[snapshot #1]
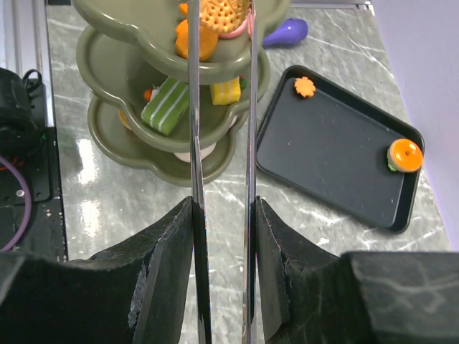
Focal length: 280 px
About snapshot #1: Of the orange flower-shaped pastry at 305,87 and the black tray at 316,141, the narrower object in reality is the orange flower-shaped pastry.
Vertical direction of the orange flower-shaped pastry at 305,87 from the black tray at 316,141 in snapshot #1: up
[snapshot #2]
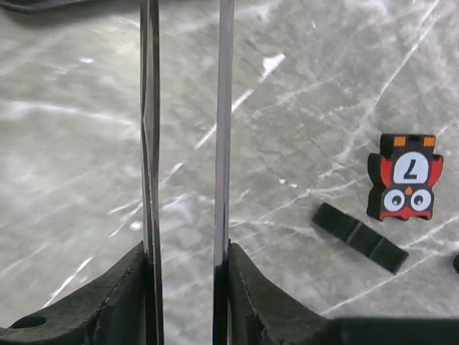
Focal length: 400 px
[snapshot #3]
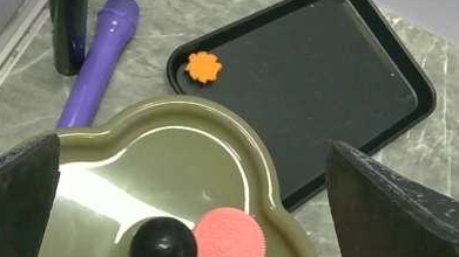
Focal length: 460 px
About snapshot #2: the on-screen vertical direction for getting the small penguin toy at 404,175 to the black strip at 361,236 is down
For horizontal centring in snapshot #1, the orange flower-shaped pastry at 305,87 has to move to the left.
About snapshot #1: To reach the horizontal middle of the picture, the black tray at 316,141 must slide left.
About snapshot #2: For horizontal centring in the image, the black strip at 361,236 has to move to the left.
